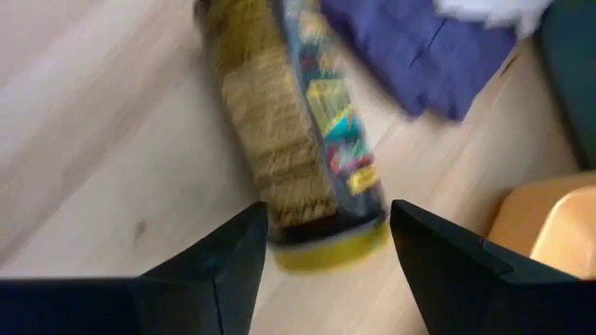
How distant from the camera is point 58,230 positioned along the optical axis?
0.386 ft

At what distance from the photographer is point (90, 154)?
4.85 inches

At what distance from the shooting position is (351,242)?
0.334 feet

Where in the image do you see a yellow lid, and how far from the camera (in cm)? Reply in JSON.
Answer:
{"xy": [331, 250], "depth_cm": 10.2}

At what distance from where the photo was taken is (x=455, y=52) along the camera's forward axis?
173 mm

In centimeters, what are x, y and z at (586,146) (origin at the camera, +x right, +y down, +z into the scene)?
(18.5, -1.3, 19.2)

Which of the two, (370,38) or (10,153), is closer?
(10,153)

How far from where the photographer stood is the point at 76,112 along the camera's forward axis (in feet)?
0.403

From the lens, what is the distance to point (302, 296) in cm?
14.4

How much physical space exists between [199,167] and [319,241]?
6.7cm

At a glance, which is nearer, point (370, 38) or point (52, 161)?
point (52, 161)

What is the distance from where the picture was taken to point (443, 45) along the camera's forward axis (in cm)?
17.0

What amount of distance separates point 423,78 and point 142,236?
16.1 centimetres

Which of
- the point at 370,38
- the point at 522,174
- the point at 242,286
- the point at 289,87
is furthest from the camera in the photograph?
the point at 522,174

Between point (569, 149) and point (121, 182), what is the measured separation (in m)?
0.278

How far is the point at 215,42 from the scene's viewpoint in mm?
110

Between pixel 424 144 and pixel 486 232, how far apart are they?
0.067 meters

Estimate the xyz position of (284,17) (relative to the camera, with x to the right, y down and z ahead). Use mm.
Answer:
(-5, -51, 101)
